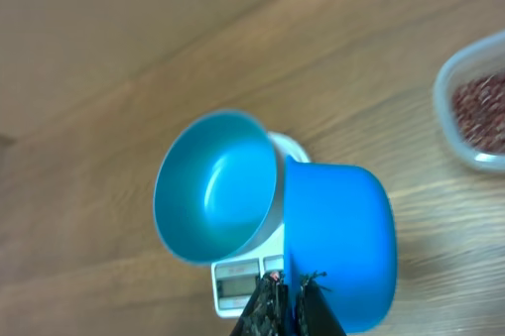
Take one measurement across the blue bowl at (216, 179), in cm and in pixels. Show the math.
Actual size ≈ 16.8 cm
Edge pixels: (188, 262), (243, 113)
Apparent size = √((243 − 188)² + (262 − 113)²) = 159 px
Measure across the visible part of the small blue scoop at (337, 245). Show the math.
Actual size ≈ 3.5 cm
Edge pixels: (285, 245), (396, 245)
Apparent size = 396 − 285 = 111 px
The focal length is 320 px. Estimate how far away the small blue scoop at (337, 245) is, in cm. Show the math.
Depth = focal length × actual size / apparent size = 320 × 3.5 / 111 = 10.1 cm
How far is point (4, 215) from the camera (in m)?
0.762
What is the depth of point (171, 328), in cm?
44.2
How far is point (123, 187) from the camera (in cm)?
57.7
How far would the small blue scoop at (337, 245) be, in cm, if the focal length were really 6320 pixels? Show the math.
Depth = focal length × actual size / apparent size = 6320 × 3.5 / 111 = 199.3 cm
